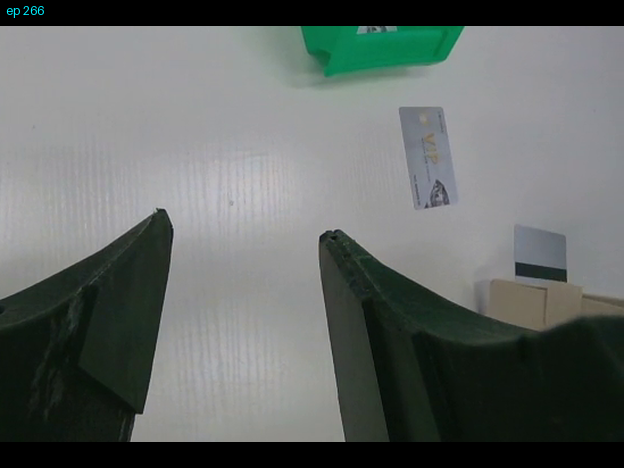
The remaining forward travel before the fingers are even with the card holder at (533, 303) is 6.3 cm.
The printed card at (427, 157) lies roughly 27.0 cm from the fingertips.
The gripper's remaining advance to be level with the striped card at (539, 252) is 14.3 cm.
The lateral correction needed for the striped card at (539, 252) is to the right.
